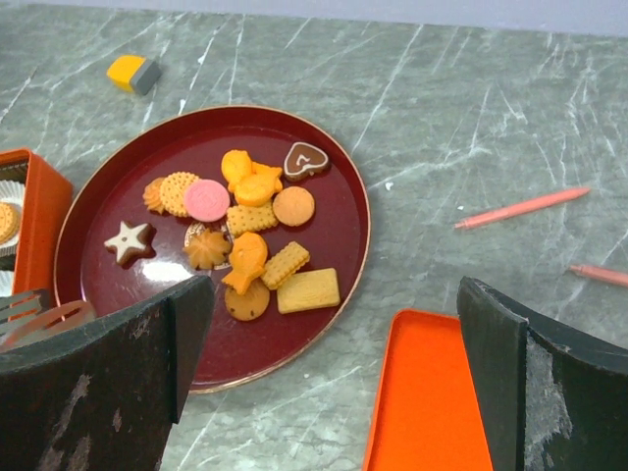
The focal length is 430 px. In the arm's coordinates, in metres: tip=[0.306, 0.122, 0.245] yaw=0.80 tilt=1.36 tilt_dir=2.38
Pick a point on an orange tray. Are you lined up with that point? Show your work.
Orange tray: pixel (428, 392)
Where the gripper would land if lowered vertically: (367, 387)
Gap right in the picture ≈ 0.050 m
Gap up in the picture ≈ -0.006 m
Picture right, in the arm's axes = (cos(yaw), sin(yaw)) = (cos(0.80), sin(0.80)) = (0.697, 0.717)
Picture up, in the arm's axes = (-sin(yaw), cos(yaw)) = (-0.717, 0.697)
Move = gap right × picture right + gap up × picture up = 0.050 × (0.697, 0.717) + (-0.006) × (-0.717, 0.697) = (0.039, 0.032) m
New position = tip + move = (0.306, 0.122) + (0.039, 0.032) = (0.345, 0.154) m
Distance to move = √(0.039² + 0.032²) = 0.050 m
Lined up (within 0.02 m)? 0.050 ≥ 0.02, so no
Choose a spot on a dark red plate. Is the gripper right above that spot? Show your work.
Dark red plate: pixel (99, 206)
Where the gripper would land if lowered vertically: (367, 387)
Gap right in the picture ≈ -0.279 m
Gap up in the picture ≈ 0.181 m
Picture right, in the arm's axes = (cos(yaw), sin(yaw)) = (cos(0.80), sin(0.80)) = (0.697, 0.717)
Picture up, in the arm's axes = (-sin(yaw), cos(yaw)) = (-0.717, 0.697)
Move = gap right × picture right + gap up × picture up = -0.279 × (0.697, 0.717) + 0.181 × (-0.717, 0.697) = (-0.324, -0.074) m
New position = tip + move = (0.306, 0.122) + (-0.324, -0.074) = (-0.018, 0.048) m
Distance to move = √((-0.324)² + (-0.074)²) = 0.332 m
Lined up (within 0.02 m)? 0.332 ≥ 0.02, so no
